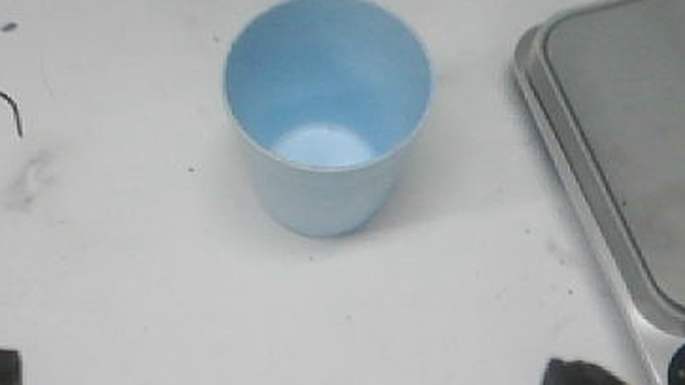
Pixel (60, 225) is 0 inches above the work surface.
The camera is 14 inches above the work surface.
